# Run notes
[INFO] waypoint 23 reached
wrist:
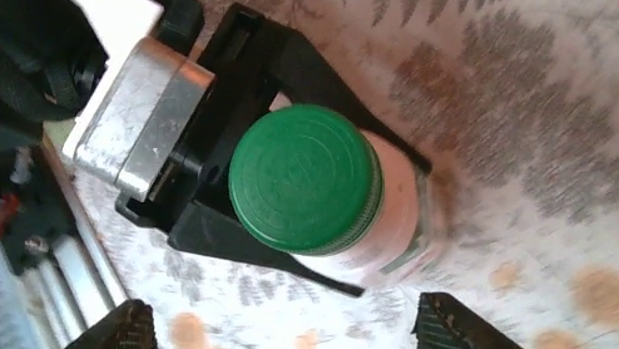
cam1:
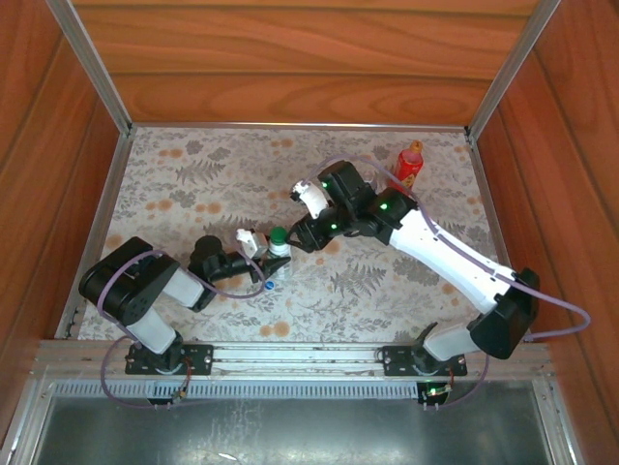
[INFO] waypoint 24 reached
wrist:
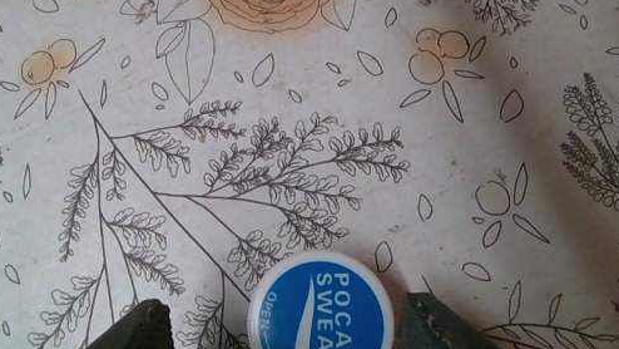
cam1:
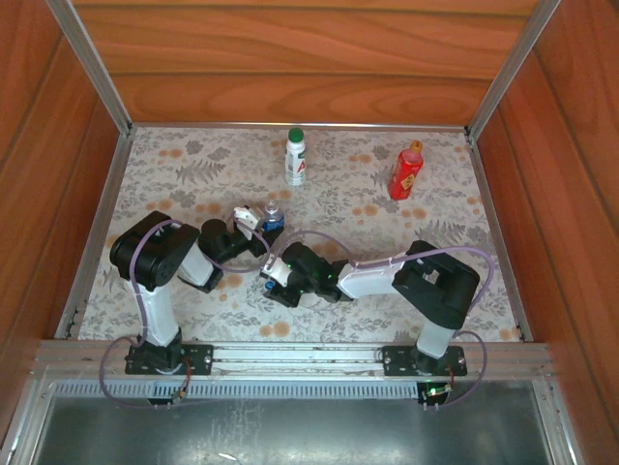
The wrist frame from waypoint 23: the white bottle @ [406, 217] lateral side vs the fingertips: Right
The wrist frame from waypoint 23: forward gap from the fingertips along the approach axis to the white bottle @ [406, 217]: 6 centimetres
